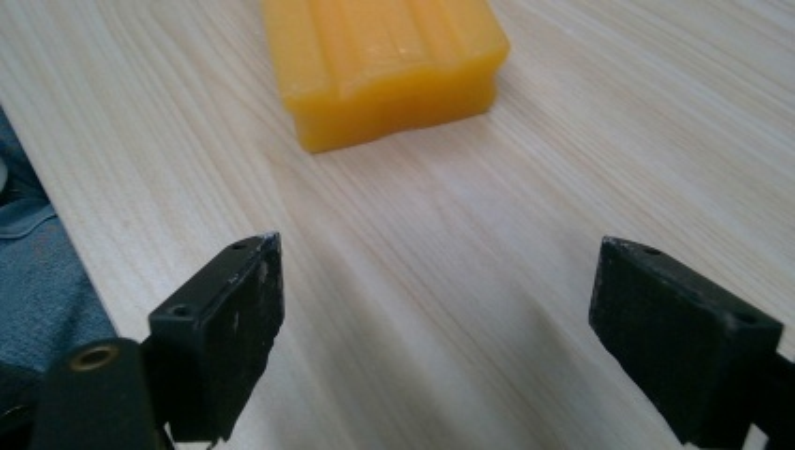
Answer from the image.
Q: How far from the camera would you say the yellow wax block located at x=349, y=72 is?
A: approximately 0.123 m
